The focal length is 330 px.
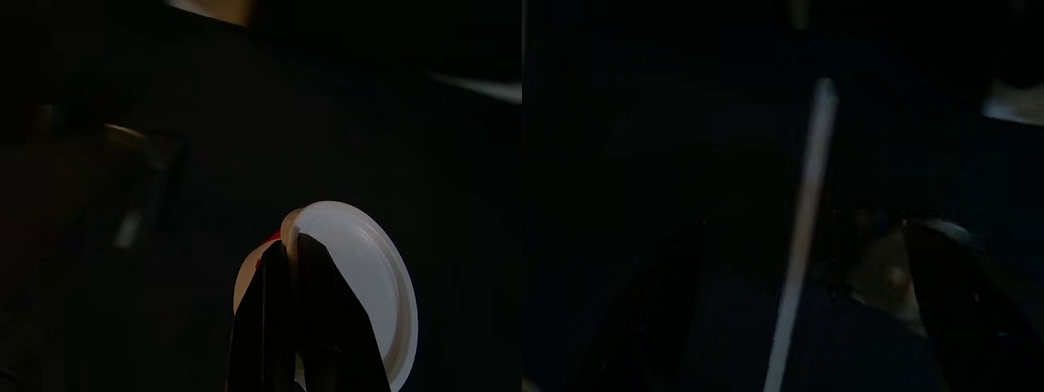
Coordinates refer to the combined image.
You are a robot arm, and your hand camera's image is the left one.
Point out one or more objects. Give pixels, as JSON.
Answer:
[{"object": "white-lidded cup", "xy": [359, 286]}]

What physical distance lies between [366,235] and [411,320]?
0.120 feet

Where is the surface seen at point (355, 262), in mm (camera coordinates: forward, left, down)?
(133, -38, 29)

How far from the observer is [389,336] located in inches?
5.03

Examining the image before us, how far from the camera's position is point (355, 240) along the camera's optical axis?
135mm

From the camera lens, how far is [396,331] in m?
0.131

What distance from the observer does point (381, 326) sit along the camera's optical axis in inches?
5.01

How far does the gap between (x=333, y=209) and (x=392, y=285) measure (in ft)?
0.130

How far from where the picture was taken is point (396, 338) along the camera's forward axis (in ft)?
0.425

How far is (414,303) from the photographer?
0.425 feet

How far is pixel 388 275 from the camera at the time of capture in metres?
0.135

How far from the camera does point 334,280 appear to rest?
0.260 ft

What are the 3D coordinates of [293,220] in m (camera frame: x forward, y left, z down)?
(0.119, -0.011, 0.010)
